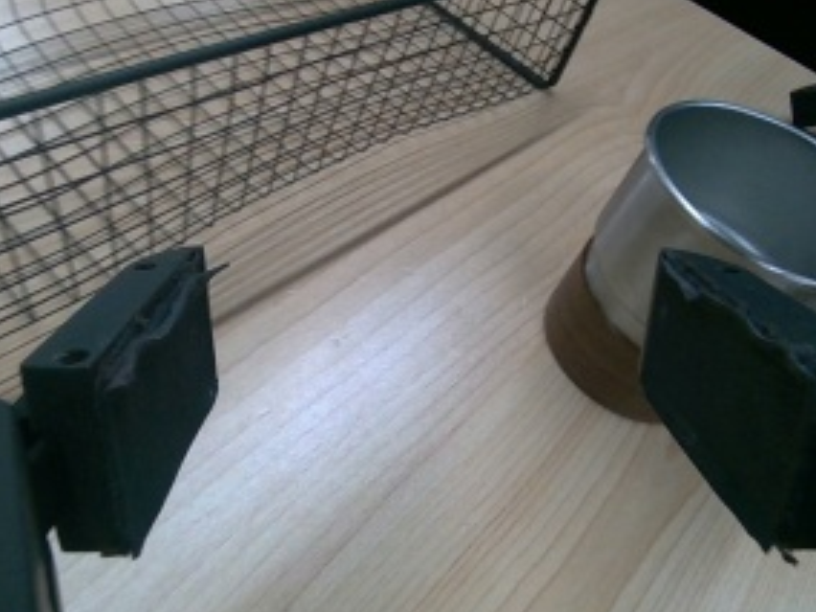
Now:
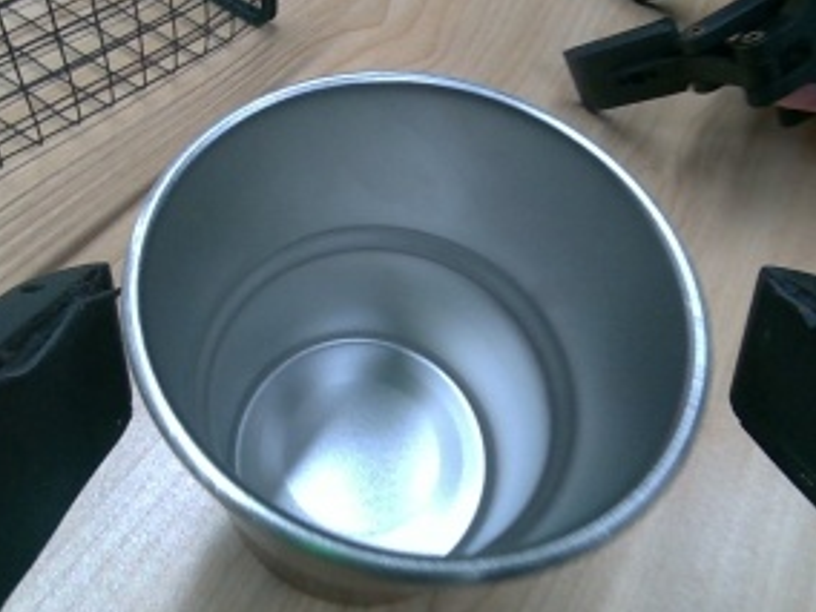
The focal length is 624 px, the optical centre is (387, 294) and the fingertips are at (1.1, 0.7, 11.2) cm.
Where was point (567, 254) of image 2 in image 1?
[804, 217]
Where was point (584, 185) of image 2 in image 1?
out of view
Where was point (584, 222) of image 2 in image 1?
out of view
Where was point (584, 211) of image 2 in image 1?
out of view
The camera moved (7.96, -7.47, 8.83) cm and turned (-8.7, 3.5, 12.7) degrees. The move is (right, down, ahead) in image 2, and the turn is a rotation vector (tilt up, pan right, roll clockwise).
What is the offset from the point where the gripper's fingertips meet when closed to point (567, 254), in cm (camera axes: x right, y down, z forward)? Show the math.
In image 1: (804, 217)
Lens distortion: small
Without the rotation = (804, 217) rotated by (8.7, -3.5, -12.7) degrees = (730, 36)
Shift in y = 36 - 254 = -218 px
Pixels from centre = 36 - 294 = -258 px
Depth = (focal length * move down - pixels from centre * move ahead) / shift = (624 * (-7.47) - (-258) * 8.83) / (-218) = (-4661.28 - (-2278.14)) / (-218) = -2383.14 / (-218) = 10.9 cm
Right of the camera = (x - centre x) * depth / focal length = (567 - 387) * 10.9 / 624 = 3.1 cm
Down from the camera = (y - centre y) * depth / focal length = (254 - 294) * 10.9 / 624 = -0.7 cm
From the fingertips = (right, down, depth) - fingertips = (3.1, -0.7, 10.9) - (1.1, 0.7, 11.2) = (2.0, -1.4, -0.3) cm
Between the fingers? maybe
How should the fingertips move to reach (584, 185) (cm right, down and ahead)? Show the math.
In image 1: out of view, so can't triangulate
Depth by eye: about 10.4 cm
Right of the camera = (x - centre x) * depth / focal length = (584 - 387) * 10.4 / 624 = 3.3 cm
Down from the camera = (y - centre y) * depth / focal length = (185 - 294) * 10.4 / 624 = -1.8 cm
From the fingertips = (right, down, depth) - fingertips = (3.3, -1.8, 10.4) - (1.1, 0.7, 11.2) = (2.2, -2.5, -0.8) cm
Between the fingers? no
